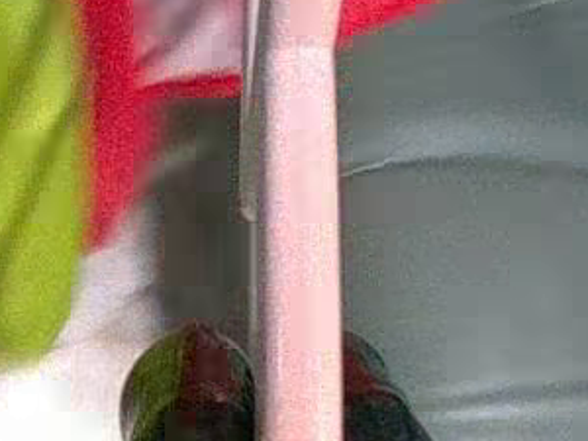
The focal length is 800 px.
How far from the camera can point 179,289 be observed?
2.837 ft

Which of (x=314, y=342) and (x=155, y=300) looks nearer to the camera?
(x=314, y=342)

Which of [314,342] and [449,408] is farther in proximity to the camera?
[449,408]

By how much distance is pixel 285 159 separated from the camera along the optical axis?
6.7 centimetres

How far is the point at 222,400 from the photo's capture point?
0.237 feet

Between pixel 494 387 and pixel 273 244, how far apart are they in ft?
1.369

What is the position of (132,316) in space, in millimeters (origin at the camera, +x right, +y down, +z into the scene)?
(-176, 104, 835)

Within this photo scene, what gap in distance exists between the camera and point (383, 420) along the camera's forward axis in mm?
71

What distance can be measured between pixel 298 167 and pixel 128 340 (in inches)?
30.92

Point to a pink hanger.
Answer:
(291, 140)

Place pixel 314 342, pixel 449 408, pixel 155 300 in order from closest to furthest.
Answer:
pixel 314 342 < pixel 449 408 < pixel 155 300

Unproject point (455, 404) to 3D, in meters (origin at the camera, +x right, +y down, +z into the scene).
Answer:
(0.090, 0.105, 0.448)

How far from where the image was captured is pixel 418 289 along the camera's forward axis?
481 mm

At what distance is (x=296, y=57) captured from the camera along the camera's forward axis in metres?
0.069

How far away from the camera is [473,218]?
1.679 ft

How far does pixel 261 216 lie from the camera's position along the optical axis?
66 millimetres

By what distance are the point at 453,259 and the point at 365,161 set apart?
0.085 metres

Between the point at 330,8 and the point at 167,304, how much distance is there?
80.3 centimetres
